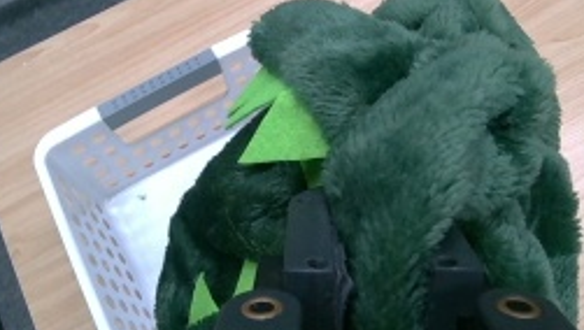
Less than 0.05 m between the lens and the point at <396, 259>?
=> nope
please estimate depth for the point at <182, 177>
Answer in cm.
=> 37 cm from the camera.
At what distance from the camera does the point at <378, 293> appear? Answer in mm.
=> Approximately 76 mm.
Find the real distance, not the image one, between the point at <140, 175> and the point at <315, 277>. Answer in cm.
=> Close to 31 cm.
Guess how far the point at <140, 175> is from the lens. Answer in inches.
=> I'd estimate 14 in.
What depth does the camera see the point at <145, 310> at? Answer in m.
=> It's about 0.32 m away.
